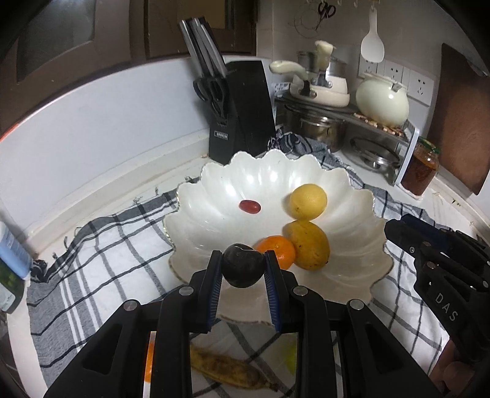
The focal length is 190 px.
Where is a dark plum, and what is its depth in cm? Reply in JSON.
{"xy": [242, 265], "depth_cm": 10.4}
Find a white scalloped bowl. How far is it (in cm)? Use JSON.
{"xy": [208, 221], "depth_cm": 26.8}
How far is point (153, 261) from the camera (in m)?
0.238
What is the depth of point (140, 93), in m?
0.279
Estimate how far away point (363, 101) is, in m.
0.352
